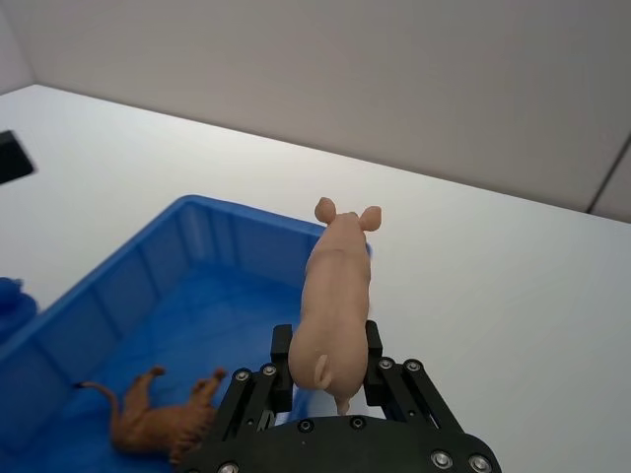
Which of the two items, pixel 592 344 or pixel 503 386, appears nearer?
pixel 503 386

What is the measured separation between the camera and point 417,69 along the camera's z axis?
1.491 ft

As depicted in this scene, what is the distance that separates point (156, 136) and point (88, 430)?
0.458 meters

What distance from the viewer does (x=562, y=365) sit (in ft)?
0.989

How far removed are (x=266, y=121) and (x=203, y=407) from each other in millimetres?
452

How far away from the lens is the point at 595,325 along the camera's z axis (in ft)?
1.086

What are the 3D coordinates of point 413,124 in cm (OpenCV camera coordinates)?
(12.8, -14.4, 49.6)

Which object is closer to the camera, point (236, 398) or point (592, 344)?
point (236, 398)

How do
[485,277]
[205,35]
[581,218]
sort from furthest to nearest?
[205,35] > [581,218] > [485,277]

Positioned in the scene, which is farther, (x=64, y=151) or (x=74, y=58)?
(x=74, y=58)

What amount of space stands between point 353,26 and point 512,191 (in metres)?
0.283

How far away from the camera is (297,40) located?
19.57 inches

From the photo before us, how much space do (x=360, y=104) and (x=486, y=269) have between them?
0.267 meters

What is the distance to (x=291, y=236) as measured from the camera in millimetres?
320

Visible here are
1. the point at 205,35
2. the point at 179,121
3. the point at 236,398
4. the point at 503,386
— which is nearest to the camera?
the point at 236,398

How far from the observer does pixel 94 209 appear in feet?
1.503

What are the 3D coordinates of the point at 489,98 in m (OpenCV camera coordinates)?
(0.200, -0.159, 0.439)

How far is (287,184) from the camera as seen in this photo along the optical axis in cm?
49.8

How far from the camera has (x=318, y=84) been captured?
0.519m

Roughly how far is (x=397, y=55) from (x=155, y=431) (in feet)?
1.458

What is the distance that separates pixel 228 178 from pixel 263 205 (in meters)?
0.081

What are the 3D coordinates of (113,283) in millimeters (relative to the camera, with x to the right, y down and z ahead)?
(-148, 34, 287)

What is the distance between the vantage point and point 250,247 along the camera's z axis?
13.75 inches
